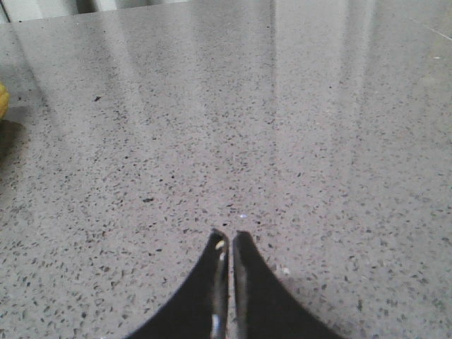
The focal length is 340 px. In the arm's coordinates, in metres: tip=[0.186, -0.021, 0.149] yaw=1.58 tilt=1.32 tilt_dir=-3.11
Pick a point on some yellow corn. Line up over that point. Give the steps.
Yellow corn: pixel (3, 93)
Spot straight below the gripper: (238, 318)
Error right in the picture: about -0.181 m
Error up in the picture: about 0.190 m
Picture right, in the arm's axes = (cos(yaw), sin(yaw)) = (cos(1.58), sin(1.58)) = (-0.009, 1.000)
Picture up, in the arm's axes = (-sin(yaw), cos(yaw)) = (-1.000, -0.009)
Move = error right * picture right + error up * picture up = -0.181 * (-0.009, 1.000) + 0.190 * (-1.000, -0.009) = (-0.188, -0.183) m
Goal = tip + move = (0.186, -0.021) + (-0.188, -0.183) = (-0.002, -0.204) m
Distance to move = sqrt((-0.188)^2 + (-0.183)^2) = 0.262 m
Lined up to begin with (within 0.02 m)? 0.262 >= 0.02, so no
